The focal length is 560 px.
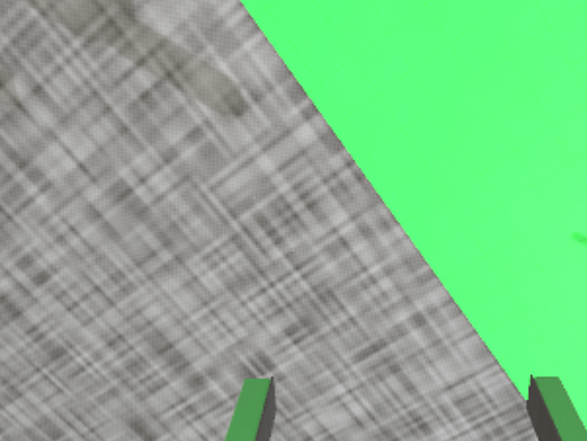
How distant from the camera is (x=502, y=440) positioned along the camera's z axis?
0.983 ft

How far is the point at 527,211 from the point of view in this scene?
0.252m

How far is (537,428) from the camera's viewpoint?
153 mm

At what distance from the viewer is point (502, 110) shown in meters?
0.240

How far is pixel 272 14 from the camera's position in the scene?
24.6 centimetres

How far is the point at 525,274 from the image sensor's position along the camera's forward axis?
0.860 ft

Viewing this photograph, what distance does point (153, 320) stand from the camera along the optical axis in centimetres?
31.2

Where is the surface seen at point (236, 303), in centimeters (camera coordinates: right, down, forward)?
(-2.9, 4.4, 30.0)

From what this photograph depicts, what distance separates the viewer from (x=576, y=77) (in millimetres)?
230

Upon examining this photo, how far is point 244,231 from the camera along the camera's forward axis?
28.5 cm

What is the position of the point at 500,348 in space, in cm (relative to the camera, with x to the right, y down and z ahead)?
(10.7, 6.6, 27.8)
